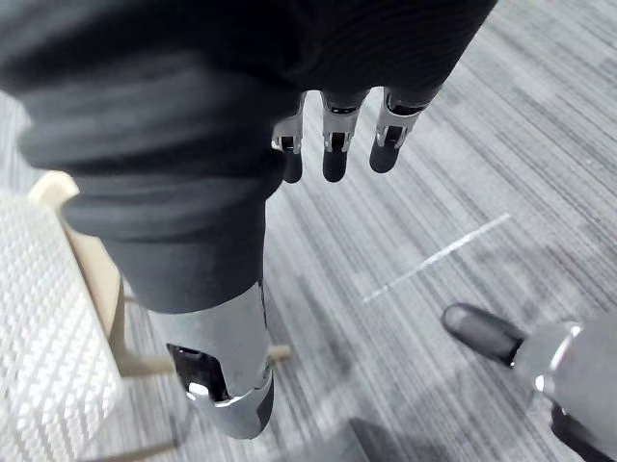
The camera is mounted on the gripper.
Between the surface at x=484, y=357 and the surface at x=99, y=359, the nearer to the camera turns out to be the surface at x=99, y=359.
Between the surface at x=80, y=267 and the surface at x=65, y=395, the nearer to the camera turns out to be the surface at x=65, y=395.
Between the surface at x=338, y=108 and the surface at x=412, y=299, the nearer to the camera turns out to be the surface at x=338, y=108.
